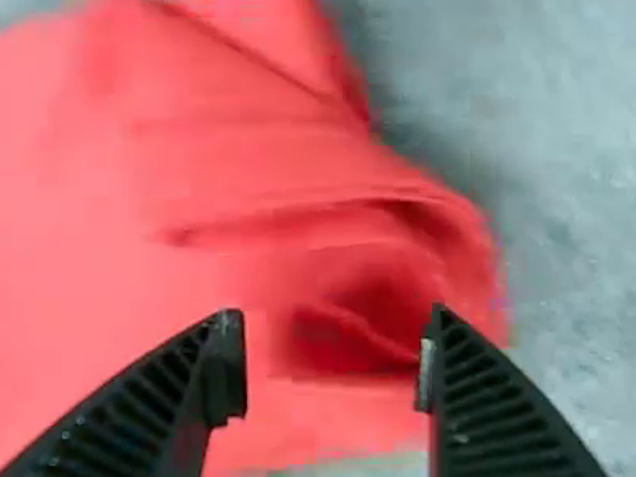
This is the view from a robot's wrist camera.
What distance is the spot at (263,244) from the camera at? Somewhere near 20.9 cm.
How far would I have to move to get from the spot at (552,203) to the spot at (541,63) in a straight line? It comes to 4.1 cm.
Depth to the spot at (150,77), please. Its depth is about 19.9 cm.
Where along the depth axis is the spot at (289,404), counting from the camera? That's 22.4 cm.
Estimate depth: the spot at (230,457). It's about 23.1 cm away.
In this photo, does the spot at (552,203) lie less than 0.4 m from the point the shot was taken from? yes
